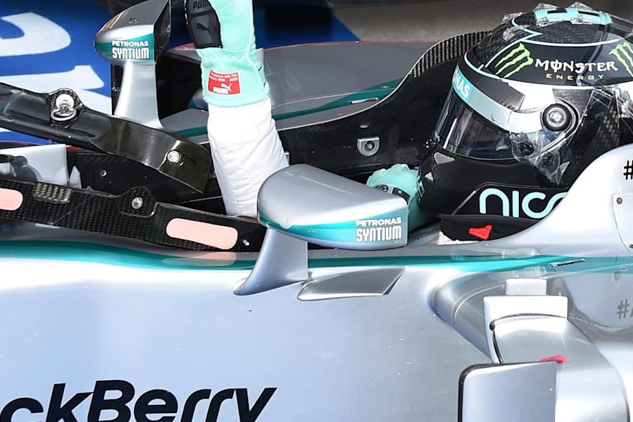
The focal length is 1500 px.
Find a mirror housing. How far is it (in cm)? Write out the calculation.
Pixel: (330, 210)
Endpoints: (260, 192), (406, 227)
Size in pixels = sqrt((406 - 260)^2 + (227 - 192)^2) = 150 px
Real size: about 15.1 cm
Distance from the camera = focal length * real size / size in pixels = 1500 * 15.1 / 150 = 151.0 cm
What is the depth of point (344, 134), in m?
2.14
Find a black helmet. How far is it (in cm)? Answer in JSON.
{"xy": [543, 114], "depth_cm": 179.5}
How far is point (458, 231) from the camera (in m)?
1.81
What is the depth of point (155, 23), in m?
2.20
